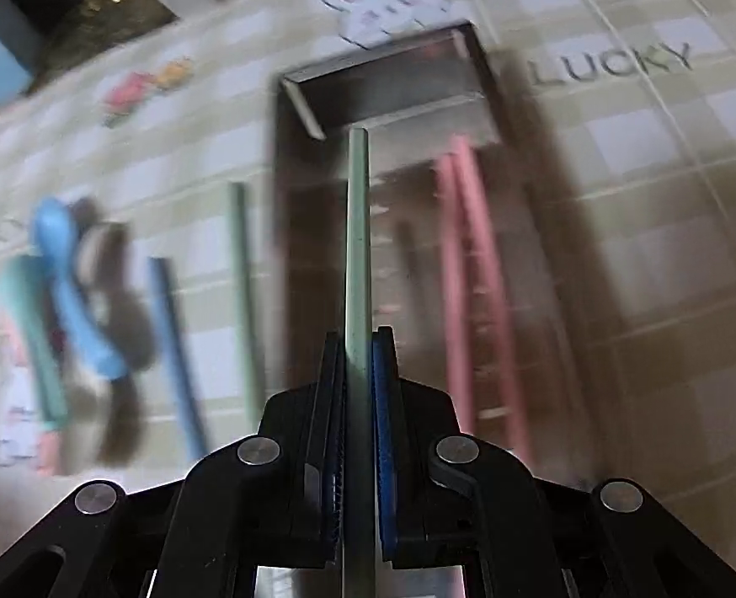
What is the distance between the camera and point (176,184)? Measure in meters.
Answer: 0.272 m
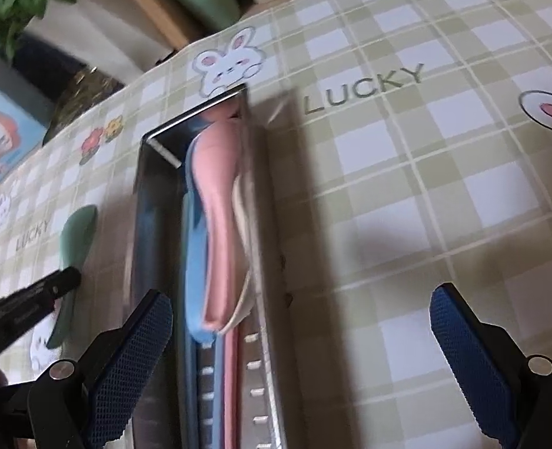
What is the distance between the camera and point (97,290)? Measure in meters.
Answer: 0.277 m
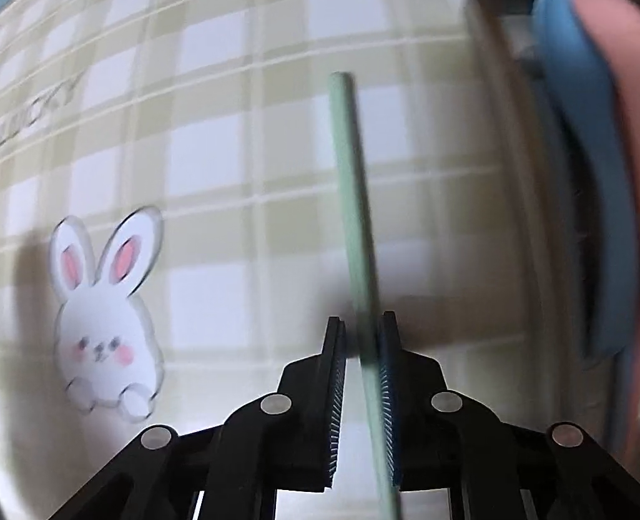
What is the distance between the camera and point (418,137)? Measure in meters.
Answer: 0.134 m
